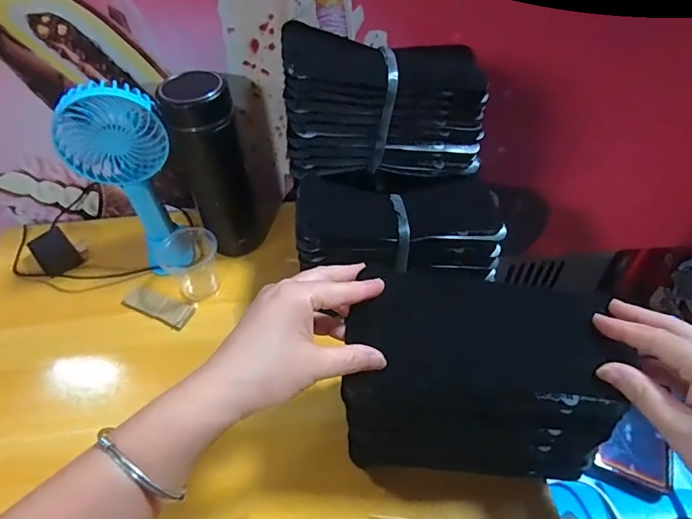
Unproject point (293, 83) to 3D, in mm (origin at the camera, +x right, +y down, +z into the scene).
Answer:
(-52, -173, 446)

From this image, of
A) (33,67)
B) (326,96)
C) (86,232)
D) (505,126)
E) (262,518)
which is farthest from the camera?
(505,126)

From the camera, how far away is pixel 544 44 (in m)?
0.903

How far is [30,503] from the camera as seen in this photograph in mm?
228

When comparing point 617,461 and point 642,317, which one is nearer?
point 642,317

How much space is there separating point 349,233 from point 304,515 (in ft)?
0.851

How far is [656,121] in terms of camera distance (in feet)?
2.473

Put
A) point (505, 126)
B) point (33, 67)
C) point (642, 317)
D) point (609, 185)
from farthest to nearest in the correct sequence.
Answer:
point (505, 126) → point (609, 185) → point (33, 67) → point (642, 317)

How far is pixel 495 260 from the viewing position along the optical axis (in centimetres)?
48.0

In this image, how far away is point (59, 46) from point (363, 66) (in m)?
0.340

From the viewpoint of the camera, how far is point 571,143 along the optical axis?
2.684 ft

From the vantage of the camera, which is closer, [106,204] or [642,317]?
[642,317]

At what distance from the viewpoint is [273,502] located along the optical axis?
0.388 m

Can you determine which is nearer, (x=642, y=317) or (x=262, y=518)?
(x=642, y=317)

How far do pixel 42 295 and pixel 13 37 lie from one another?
292 millimetres

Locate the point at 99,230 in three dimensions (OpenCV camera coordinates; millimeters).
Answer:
(-340, -40, 625)

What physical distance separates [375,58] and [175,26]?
0.734ft

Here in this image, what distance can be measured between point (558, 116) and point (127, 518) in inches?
34.77

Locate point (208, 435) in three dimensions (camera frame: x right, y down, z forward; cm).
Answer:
(-7.7, 9.8, 25.5)

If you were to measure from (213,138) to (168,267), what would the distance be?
160 mm

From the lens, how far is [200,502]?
0.386m

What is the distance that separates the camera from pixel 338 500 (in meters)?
0.387

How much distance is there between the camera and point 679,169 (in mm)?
711
